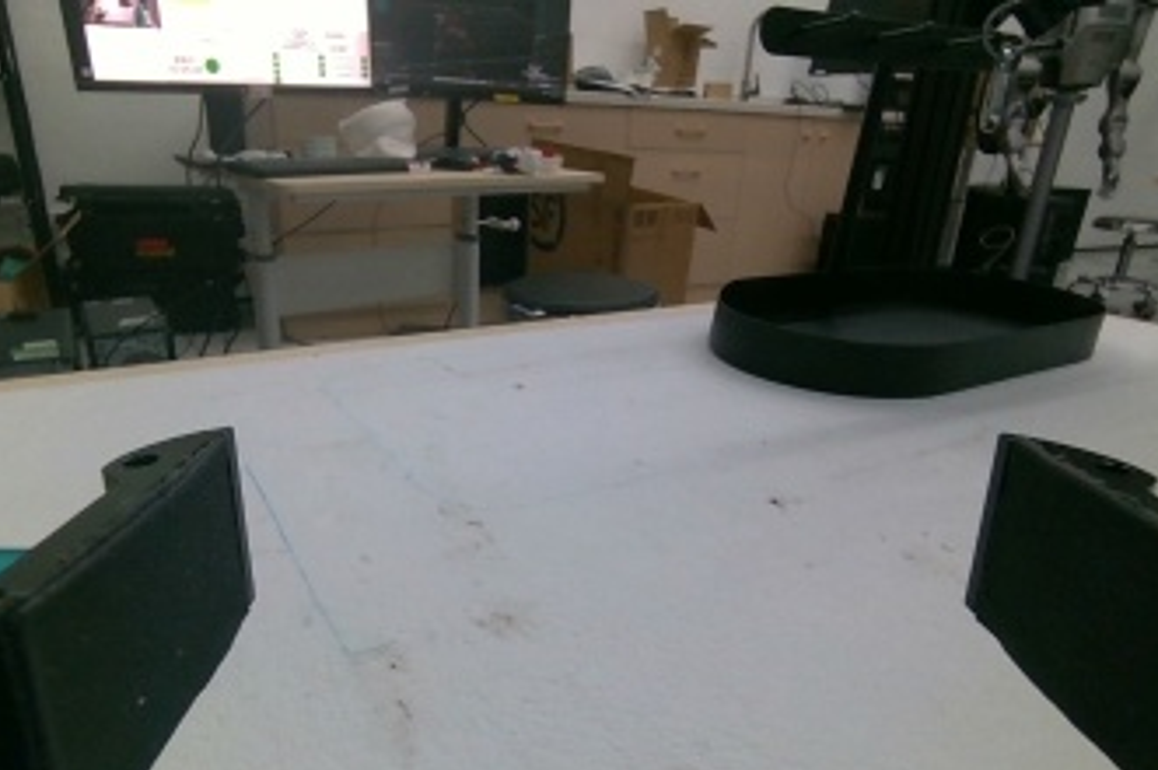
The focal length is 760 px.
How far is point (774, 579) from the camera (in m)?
0.248
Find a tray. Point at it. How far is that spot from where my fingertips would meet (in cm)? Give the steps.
Where the fingertips would meet: at (600, 463), depth ≈ 11.2 cm
Tray: at (837, 355), depth ≈ 40.5 cm
Forward = object depth − fingertip depth = 40.5 − 11.2 = 29.3 cm
Right of the fingertips ≈ 15.5 cm
Down from the fingertips ≈ -4.1 cm
Total distance = √(forward² + right² + down²) = √(29.3² + 15.5² + (-4.1)²) = 33.4 cm
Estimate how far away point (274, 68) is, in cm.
144.7
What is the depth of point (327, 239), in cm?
190.7
